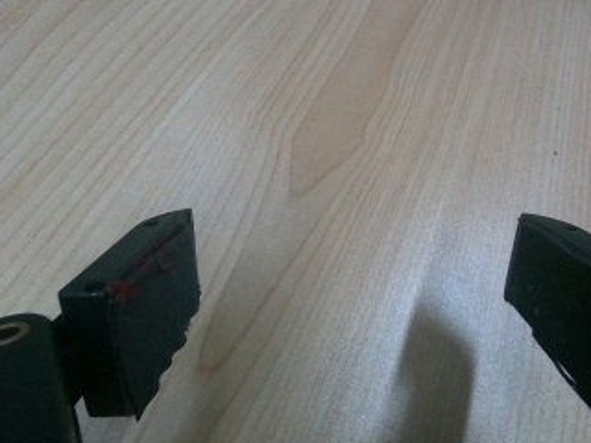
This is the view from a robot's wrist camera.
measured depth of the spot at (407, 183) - 0.134 meters
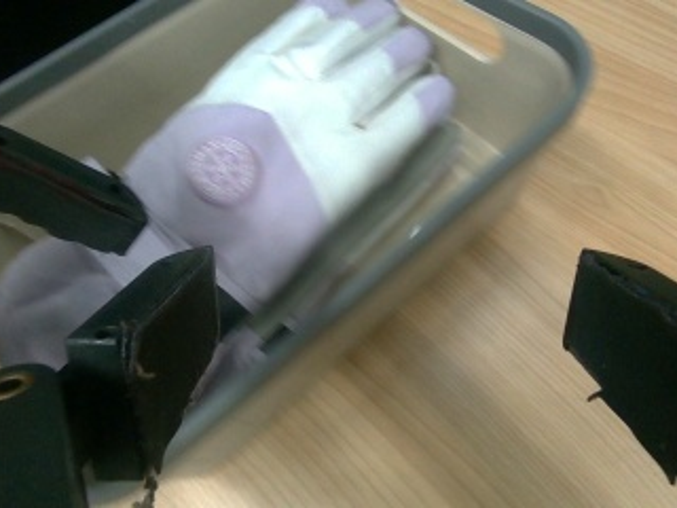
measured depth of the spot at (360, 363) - 0.227 meters
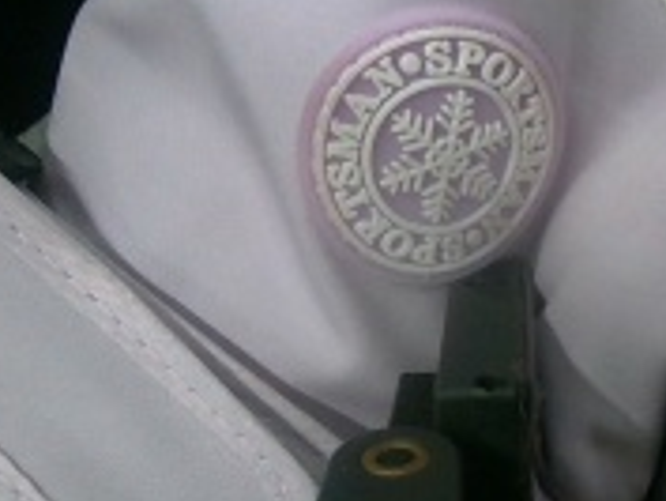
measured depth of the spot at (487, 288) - 0.089 meters
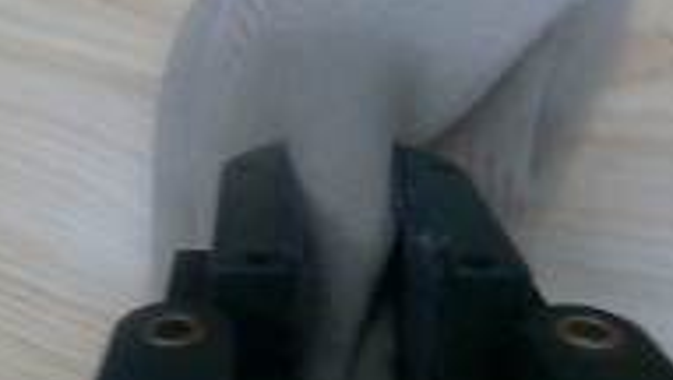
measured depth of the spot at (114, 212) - 0.145 meters
